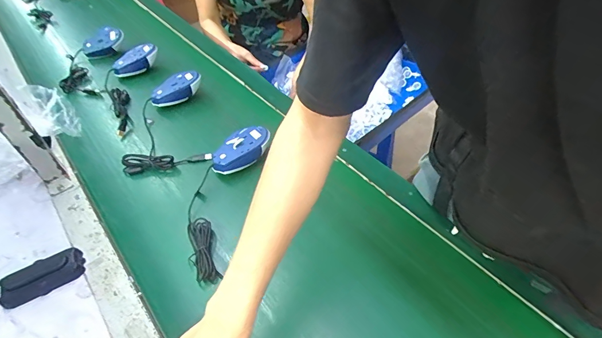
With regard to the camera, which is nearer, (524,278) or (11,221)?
(524,278)

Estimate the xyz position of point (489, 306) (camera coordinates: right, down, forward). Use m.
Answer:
(0.272, 0.199, 0.502)

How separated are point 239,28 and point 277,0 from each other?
0.167m

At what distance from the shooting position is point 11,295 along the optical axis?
1.591 feet

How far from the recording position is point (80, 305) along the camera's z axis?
0.490 m

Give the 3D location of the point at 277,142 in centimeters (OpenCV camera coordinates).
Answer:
(-2.7, -3.0, 39.0)

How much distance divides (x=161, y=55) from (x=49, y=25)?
47.0 cm

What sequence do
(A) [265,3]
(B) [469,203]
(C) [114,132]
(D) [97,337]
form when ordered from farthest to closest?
1. (A) [265,3]
2. (C) [114,132]
3. (D) [97,337]
4. (B) [469,203]

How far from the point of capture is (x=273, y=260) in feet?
1.183

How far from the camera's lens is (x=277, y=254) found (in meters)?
0.364

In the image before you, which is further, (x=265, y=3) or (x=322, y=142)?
(x=265, y=3)

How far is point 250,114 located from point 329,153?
0.625 m

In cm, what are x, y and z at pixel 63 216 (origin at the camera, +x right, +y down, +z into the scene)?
(-39.9, 8.0, 58.6)

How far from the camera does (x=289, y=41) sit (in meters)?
1.255

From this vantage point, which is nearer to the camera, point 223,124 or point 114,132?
point 114,132

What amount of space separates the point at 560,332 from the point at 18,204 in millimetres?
854

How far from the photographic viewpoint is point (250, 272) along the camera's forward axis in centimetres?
35.3

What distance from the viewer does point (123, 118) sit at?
2.444 ft

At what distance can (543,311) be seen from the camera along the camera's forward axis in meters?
0.471

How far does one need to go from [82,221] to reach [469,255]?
0.628 meters

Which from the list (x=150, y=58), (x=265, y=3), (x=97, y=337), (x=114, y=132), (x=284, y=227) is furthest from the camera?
(x=265, y=3)

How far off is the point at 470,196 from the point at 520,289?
0.204m

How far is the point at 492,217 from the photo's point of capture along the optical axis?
0.391 m
